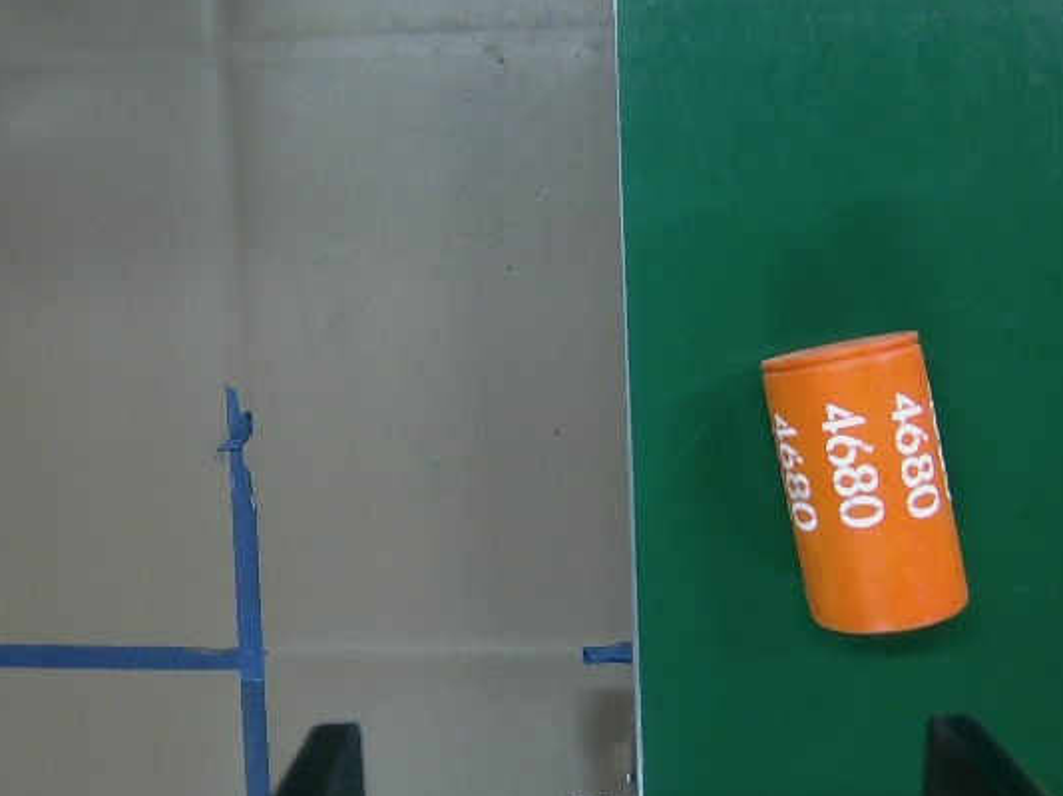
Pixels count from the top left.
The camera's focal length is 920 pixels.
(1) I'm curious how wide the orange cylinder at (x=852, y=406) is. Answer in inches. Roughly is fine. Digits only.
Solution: 2
